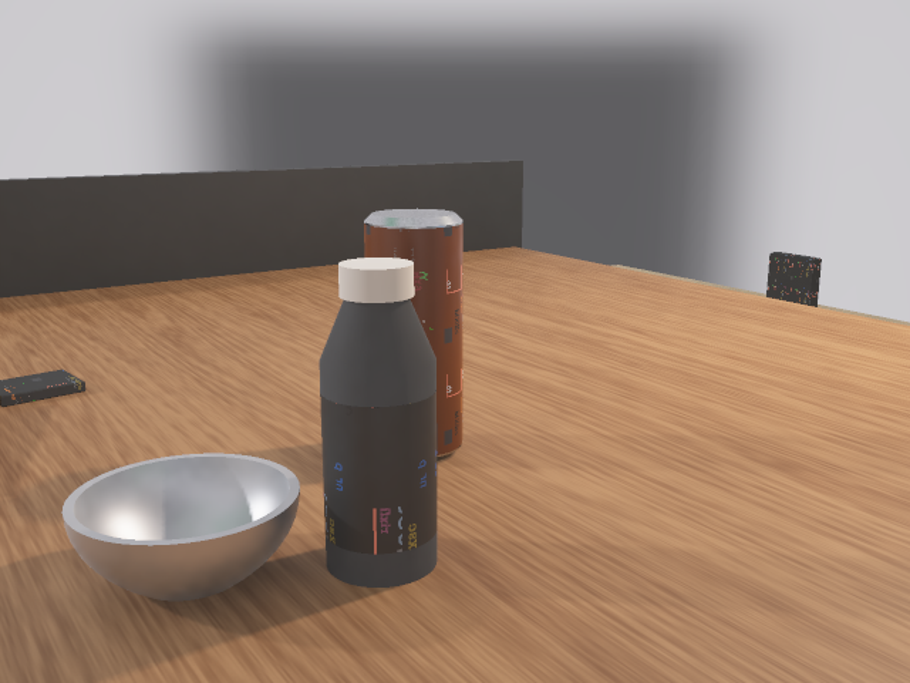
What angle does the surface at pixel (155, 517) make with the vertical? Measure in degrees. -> 40°.
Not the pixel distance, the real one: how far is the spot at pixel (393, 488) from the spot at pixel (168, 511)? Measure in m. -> 0.11 m.
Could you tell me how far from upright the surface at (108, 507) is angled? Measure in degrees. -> 22°.
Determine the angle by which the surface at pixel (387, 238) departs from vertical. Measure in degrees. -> 0°.
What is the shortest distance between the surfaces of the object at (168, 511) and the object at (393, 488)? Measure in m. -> 0.01 m.
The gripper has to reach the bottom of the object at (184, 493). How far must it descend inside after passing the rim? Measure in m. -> 0.03 m.
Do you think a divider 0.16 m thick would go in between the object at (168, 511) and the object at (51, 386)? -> Yes.
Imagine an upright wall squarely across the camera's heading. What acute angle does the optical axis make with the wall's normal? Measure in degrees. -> 14°.
